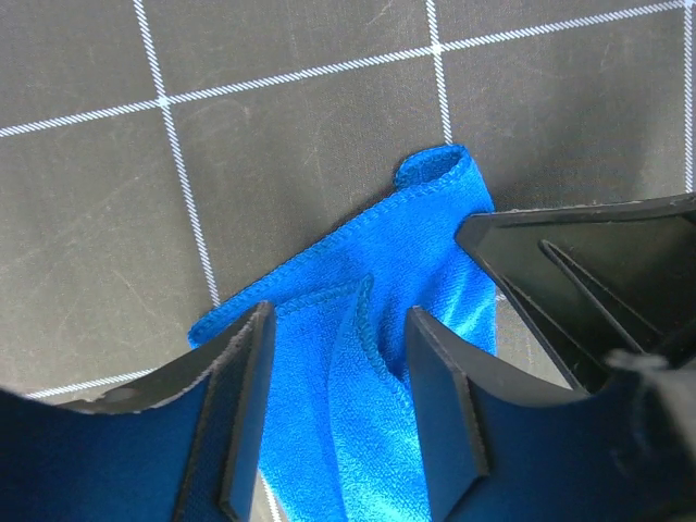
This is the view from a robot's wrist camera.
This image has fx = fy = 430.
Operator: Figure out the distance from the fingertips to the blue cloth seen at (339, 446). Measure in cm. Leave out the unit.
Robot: 7.3
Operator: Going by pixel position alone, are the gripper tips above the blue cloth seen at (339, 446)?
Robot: yes
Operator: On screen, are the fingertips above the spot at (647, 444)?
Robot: yes
